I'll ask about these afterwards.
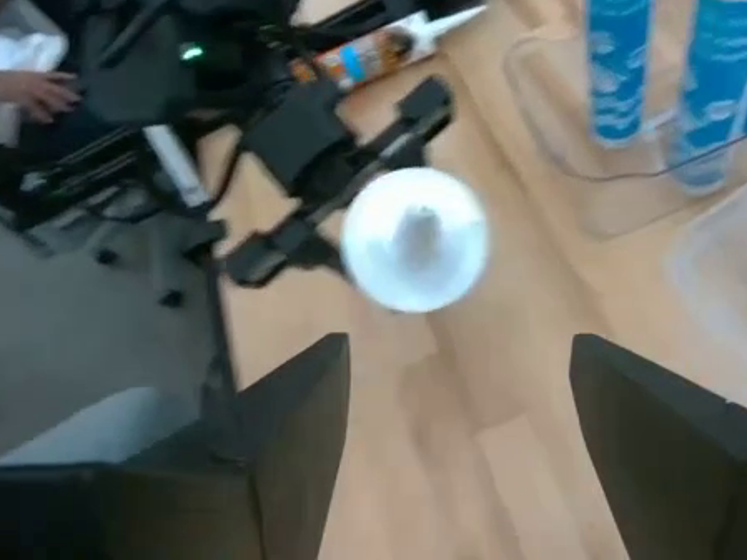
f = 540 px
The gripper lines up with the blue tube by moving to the right.
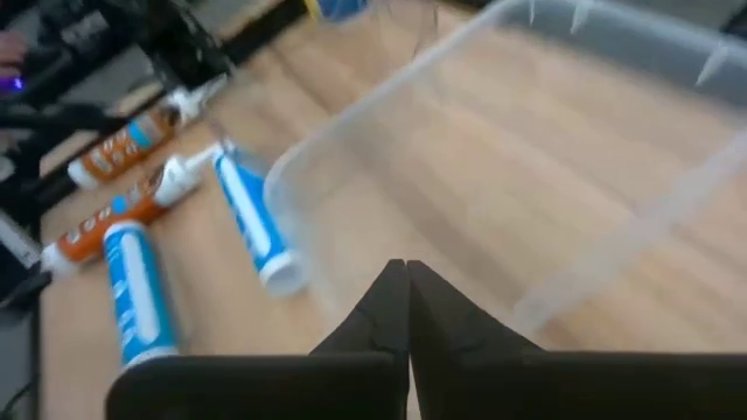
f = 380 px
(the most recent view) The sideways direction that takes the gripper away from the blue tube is right.
